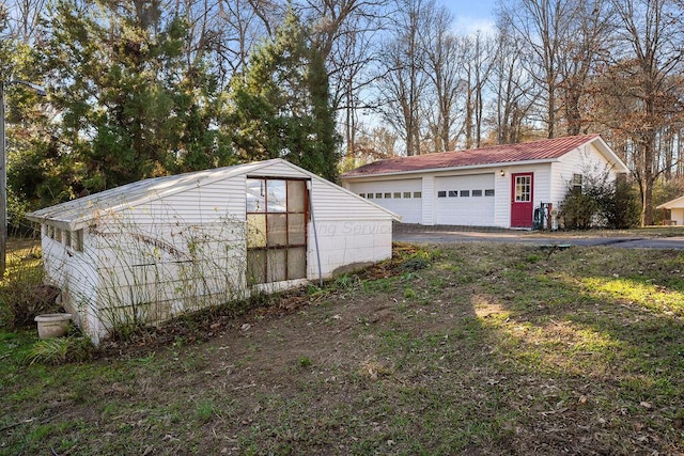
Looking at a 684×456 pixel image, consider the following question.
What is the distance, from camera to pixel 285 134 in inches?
678

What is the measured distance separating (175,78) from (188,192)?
10175 mm

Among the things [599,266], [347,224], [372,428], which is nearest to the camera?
[372,428]

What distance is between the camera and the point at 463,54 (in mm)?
26750

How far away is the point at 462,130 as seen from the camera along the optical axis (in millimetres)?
27391

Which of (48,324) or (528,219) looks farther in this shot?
(528,219)

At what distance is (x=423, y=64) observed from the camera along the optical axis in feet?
85.1

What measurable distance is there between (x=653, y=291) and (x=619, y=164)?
554 inches

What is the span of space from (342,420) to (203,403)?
4.05ft

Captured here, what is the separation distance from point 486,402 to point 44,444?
10.7 feet

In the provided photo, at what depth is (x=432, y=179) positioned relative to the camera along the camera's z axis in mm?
16781

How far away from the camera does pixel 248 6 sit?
21.3 metres

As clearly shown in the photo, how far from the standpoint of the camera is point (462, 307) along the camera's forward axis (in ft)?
18.1

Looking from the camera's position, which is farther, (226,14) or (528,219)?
(226,14)

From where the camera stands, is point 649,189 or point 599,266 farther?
point 649,189

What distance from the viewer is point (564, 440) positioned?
269 cm

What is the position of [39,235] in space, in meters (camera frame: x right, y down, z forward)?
(-5.56, 0.14, 7.97)

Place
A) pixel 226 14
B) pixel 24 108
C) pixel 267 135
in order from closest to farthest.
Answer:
pixel 24 108
pixel 267 135
pixel 226 14

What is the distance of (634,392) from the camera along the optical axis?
3098 millimetres

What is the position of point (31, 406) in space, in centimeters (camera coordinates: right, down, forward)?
(-273, 157, 382)

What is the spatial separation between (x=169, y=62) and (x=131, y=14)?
6.13 feet

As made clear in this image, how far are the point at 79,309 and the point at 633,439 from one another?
600 centimetres

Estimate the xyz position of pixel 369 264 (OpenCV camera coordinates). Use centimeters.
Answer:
(52, 69, 830)
